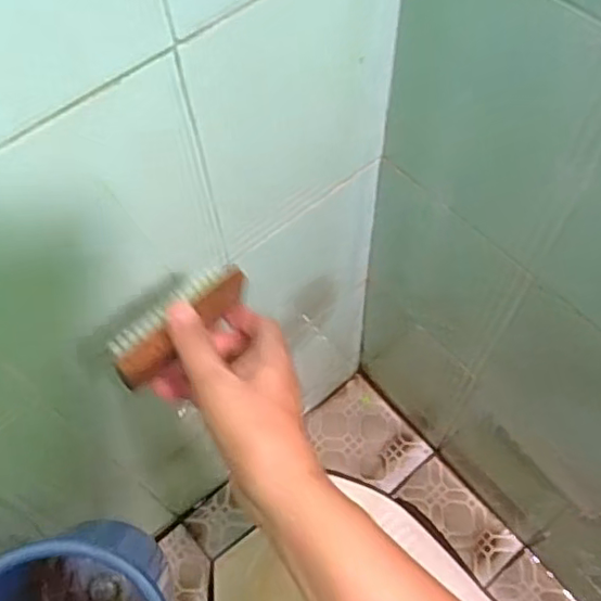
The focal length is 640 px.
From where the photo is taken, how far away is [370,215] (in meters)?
0.769

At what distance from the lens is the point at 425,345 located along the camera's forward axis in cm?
89.2

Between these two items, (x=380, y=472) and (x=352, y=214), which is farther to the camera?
(x=380, y=472)

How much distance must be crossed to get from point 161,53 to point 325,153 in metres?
0.232

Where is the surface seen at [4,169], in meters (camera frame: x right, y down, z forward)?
(-0.170, -0.075, 0.370)

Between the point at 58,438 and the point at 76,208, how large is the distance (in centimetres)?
30.4

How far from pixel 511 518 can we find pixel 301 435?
32.64 inches

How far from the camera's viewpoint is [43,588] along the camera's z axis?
0.516 meters

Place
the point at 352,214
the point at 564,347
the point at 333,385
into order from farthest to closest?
the point at 333,385 → the point at 352,214 → the point at 564,347

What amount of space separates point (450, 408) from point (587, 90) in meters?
0.614

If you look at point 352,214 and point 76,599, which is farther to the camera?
point 352,214

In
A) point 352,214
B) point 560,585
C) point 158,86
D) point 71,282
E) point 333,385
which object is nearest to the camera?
point 158,86

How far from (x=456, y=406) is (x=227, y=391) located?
2.131 feet

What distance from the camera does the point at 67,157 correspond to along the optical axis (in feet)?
1.290

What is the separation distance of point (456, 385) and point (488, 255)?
12.36 inches

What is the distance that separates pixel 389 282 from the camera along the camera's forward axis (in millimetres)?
844

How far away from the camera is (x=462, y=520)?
1.086m

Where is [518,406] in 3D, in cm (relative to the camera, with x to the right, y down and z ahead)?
(26.6, 12.9, 78.6)

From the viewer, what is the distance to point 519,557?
105.1 cm

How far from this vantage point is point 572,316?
22.94 inches

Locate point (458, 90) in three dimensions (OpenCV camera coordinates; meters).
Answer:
(0.131, -0.175, 0.535)

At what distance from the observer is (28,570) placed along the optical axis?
0.514 m

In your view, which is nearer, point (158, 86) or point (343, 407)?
point (158, 86)
